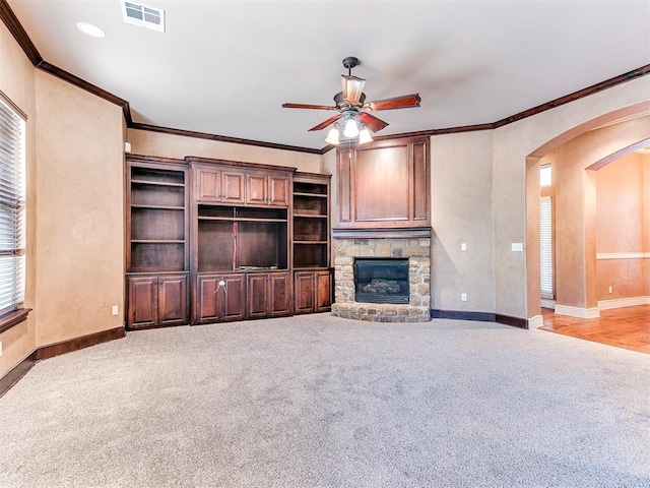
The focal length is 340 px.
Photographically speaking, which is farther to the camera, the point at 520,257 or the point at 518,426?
the point at 520,257

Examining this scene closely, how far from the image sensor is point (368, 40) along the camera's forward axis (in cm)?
300

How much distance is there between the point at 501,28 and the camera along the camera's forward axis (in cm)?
286

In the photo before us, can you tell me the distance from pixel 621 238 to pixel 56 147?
29.3ft

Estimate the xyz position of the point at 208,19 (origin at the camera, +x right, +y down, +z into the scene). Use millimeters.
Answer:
(-940, -1810, 2768)

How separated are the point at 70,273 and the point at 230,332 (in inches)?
76.5

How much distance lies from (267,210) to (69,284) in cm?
305

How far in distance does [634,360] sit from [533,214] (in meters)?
2.15

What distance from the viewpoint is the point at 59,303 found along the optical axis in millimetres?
3652

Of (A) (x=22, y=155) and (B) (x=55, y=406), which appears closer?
(B) (x=55, y=406)

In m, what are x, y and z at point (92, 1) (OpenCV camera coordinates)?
(-1.74, -1.82, 2.57)

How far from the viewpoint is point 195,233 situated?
5133 millimetres

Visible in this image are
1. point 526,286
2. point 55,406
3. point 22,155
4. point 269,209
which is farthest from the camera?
point 269,209

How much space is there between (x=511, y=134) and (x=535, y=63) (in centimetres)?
167

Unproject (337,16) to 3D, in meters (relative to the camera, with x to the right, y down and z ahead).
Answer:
(0.10, -1.79, 2.70)

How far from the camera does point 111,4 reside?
2602 mm

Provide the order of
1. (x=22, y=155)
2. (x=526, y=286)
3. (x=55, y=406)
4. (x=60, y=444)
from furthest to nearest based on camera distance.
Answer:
(x=526, y=286) > (x=22, y=155) > (x=55, y=406) > (x=60, y=444)

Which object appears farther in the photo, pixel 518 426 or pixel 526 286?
pixel 526 286

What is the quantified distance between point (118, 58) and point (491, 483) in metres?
4.46

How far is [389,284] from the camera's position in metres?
5.72

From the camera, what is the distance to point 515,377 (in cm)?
303

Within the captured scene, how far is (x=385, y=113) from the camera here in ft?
15.3

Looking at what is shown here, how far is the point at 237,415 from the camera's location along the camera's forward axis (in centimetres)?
235
